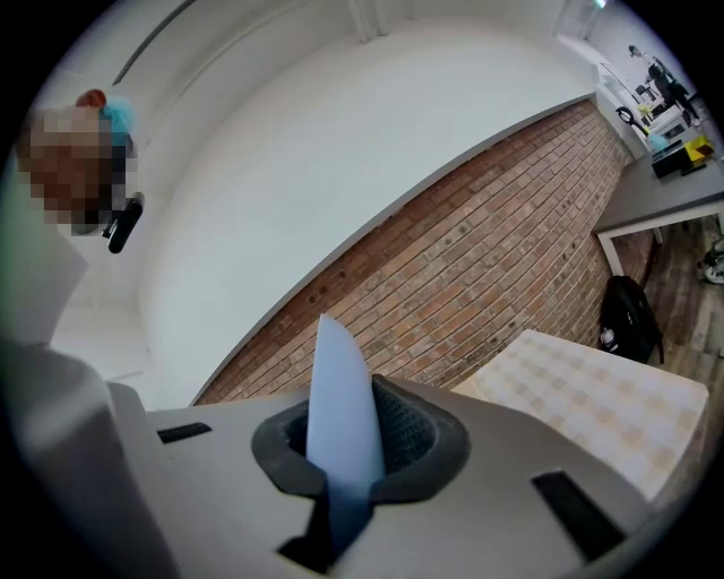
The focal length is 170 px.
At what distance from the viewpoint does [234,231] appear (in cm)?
75.1

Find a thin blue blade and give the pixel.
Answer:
[345, 420]

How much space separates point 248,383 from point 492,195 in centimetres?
178.2

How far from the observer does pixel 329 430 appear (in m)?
0.061

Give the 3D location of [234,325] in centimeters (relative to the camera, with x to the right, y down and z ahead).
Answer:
(-71.0, 20.1, 80.0)

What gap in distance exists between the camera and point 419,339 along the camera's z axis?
2.302 feet

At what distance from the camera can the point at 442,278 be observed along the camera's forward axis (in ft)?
2.209

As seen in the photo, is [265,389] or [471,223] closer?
[471,223]

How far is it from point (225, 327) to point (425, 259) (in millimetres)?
1123

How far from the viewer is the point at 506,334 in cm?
61.0

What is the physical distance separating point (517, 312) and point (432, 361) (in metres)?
0.437

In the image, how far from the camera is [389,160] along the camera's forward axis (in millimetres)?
567

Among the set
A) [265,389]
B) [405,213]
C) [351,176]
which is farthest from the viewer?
[265,389]

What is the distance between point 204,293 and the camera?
0.837 meters

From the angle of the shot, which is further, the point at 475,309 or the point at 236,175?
the point at 236,175

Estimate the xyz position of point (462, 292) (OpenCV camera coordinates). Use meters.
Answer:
(0.410, 0.015, 0.656)

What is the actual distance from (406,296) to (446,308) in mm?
174

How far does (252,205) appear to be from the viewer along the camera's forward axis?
0.719 metres
